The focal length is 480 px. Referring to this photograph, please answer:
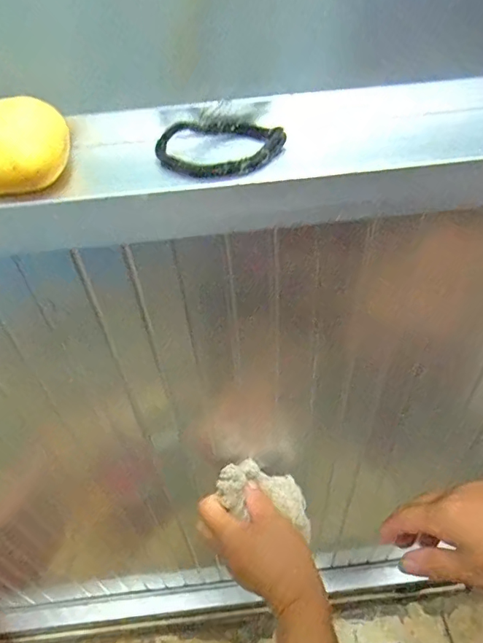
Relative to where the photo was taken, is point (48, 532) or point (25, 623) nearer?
point (25, 623)

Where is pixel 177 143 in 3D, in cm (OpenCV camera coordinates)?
(-2.9, -8.1, 21.6)

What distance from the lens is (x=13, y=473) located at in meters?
0.739

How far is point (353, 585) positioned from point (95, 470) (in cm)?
45.4

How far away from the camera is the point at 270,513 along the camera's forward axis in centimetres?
42.4

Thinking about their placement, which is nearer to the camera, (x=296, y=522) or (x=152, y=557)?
(x=296, y=522)

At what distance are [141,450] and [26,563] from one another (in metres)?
0.275

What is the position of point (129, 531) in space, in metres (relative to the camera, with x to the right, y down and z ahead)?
(-0.214, 0.401, 0.908)

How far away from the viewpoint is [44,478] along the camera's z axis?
767mm

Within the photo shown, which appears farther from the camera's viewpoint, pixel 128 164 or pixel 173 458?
pixel 173 458

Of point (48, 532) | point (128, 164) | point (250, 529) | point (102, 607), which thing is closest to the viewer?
point (128, 164)

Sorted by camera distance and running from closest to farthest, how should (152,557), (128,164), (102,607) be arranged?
1. (128,164)
2. (102,607)
3. (152,557)

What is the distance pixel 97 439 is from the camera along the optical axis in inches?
30.69

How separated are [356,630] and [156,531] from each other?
0.402 m

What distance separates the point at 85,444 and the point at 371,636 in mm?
535

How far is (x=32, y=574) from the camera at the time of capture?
82.2 centimetres

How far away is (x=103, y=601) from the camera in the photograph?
72.2 centimetres

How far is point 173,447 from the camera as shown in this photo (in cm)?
83.9

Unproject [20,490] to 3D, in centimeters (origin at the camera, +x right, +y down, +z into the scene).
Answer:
(-35.1, 26.9, 75.6)

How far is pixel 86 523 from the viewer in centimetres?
84.7

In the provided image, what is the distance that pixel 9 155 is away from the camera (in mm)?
180

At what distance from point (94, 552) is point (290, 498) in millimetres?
593
